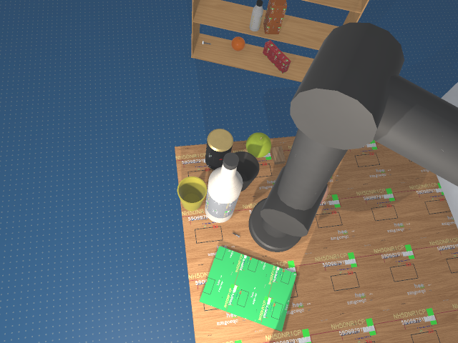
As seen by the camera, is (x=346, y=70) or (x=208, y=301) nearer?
(x=346, y=70)

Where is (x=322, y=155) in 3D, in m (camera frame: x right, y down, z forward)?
(0.138, -0.024, 0.565)

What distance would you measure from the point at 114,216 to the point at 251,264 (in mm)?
989

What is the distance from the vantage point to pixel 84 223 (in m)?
1.722

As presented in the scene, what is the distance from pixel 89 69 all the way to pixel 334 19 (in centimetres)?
151.3

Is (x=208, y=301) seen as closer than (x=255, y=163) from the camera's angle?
Yes

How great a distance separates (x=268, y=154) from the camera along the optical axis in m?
1.093

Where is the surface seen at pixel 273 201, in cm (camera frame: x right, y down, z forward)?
(9.1, 6.1, 78.7)

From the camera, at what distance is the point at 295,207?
0.756 m

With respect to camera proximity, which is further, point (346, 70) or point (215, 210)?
point (215, 210)

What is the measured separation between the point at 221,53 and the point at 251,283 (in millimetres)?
1584

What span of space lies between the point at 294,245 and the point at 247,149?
0.287 metres

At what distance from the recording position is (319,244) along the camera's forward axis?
39.36 inches

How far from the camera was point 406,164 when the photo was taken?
44.32 inches

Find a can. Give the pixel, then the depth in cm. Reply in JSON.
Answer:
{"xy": [217, 147], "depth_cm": 94.8}

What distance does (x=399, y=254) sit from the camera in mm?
1010

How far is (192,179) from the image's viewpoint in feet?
3.127

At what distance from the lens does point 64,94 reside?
6.510 ft

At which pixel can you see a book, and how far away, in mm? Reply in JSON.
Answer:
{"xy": [249, 288], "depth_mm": 925}
